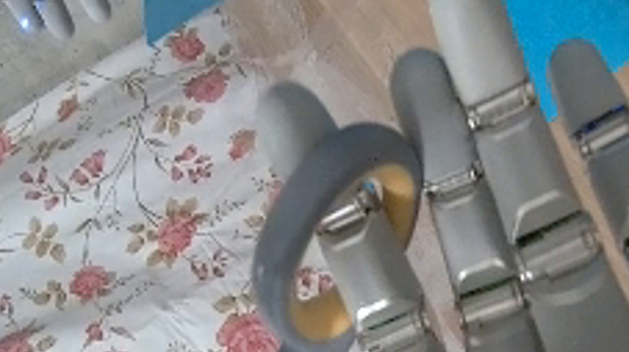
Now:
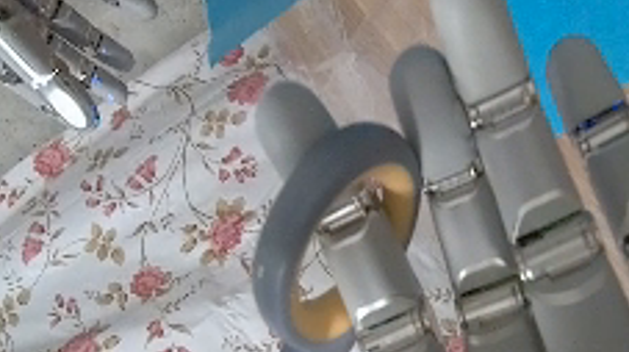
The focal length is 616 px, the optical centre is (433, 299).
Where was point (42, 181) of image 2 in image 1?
out of view
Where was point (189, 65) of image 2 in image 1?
[146, 58]
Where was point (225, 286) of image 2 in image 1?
[172, 290]
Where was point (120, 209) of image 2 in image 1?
[63, 203]
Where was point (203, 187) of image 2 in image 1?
[153, 185]
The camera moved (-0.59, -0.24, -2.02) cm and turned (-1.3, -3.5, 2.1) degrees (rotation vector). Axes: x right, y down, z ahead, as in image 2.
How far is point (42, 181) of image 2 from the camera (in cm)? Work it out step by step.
Same point in image 1: out of view, so can't triangulate
Depth ≈ 95.7 cm
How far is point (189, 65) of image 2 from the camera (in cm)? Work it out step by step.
Same point in image 1: (146, 58)
Lens distortion: small, but non-square pixels can throw off triangulation
Depth ≈ 99.3 cm
